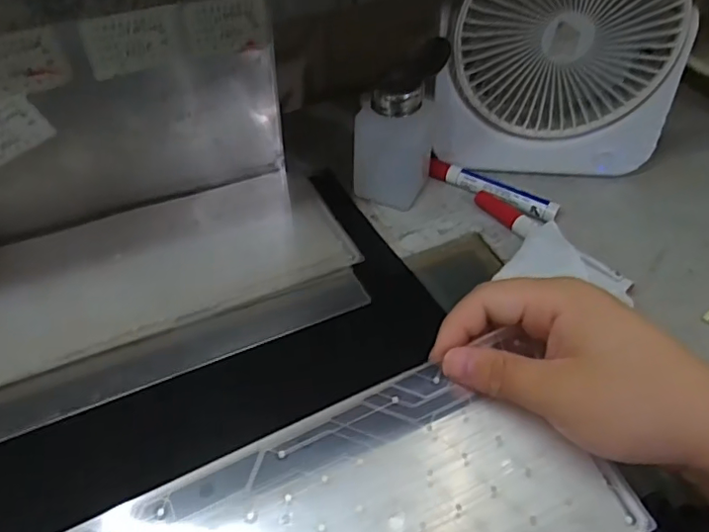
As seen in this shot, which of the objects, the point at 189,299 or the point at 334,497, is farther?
the point at 189,299

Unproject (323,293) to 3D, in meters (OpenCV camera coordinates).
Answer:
(-0.022, 0.019, 0.412)

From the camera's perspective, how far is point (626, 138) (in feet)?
1.572

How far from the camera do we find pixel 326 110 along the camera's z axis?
61.0 cm

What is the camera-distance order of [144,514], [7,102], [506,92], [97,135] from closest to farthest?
[144,514] → [7,102] → [97,135] → [506,92]

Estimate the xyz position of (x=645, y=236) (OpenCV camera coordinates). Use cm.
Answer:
(23.4, -2.4, 46.4)

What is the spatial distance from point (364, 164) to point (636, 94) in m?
0.223

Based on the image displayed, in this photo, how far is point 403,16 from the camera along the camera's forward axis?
0.589m

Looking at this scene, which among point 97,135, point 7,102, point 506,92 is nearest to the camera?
point 7,102

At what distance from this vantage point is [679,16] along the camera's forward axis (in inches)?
16.32

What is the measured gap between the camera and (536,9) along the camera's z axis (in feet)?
1.383

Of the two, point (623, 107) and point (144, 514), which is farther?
point (623, 107)

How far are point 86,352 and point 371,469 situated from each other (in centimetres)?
20.5

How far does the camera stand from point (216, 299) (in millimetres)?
400

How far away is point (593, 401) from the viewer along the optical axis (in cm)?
24.2

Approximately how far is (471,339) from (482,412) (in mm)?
39

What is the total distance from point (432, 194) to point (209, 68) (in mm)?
210

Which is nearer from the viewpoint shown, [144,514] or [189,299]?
[144,514]

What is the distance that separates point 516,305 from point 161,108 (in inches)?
12.00

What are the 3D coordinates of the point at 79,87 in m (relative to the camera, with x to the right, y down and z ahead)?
(-0.188, -0.122, 0.394)

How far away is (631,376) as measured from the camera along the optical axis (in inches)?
9.28

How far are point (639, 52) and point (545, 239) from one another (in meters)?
0.166

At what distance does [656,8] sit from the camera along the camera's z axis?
41.1 centimetres
